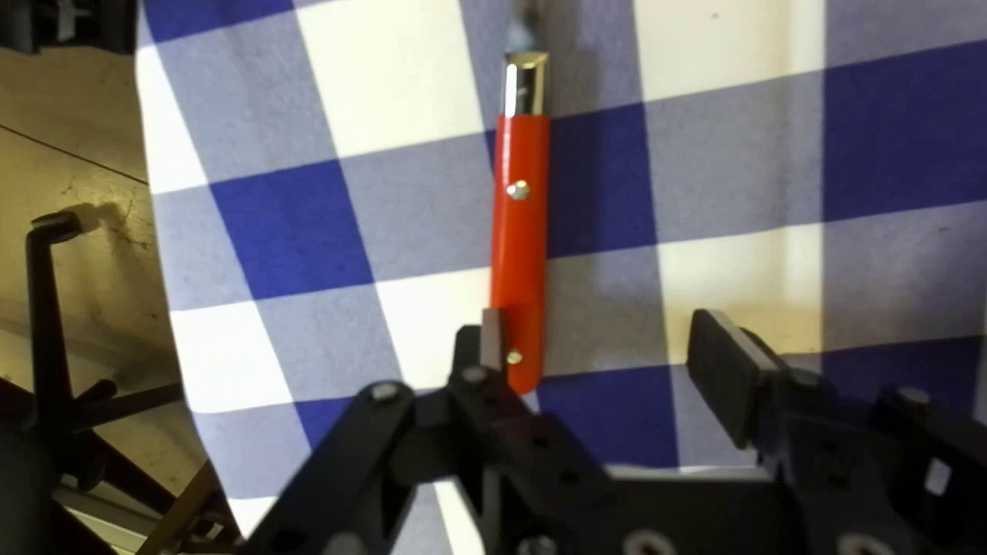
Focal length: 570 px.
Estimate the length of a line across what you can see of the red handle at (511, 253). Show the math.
Actual size ≈ 1.6 cm
Endpoints: (492, 253), (545, 254)
Size in the image = sqrt((545 - 492)^2 + (254 - 253)^2) = 53 px
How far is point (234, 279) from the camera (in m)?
0.191
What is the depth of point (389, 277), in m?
0.184
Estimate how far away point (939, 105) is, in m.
0.146
